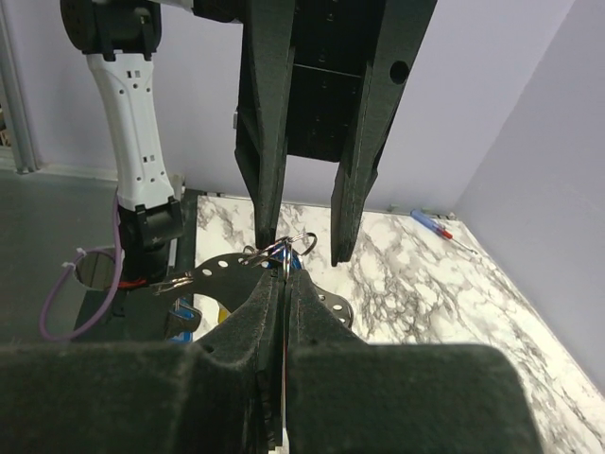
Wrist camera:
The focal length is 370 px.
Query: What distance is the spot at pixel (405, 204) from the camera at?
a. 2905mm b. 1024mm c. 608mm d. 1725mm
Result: b
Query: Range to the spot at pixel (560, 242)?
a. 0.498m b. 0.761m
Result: b
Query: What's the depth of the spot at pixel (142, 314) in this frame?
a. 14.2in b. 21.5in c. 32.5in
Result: b
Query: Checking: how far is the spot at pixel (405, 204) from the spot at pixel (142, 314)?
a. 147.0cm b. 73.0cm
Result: b
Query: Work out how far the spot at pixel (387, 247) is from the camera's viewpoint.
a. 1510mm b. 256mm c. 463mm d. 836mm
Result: d
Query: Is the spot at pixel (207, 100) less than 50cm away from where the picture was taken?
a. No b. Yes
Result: a
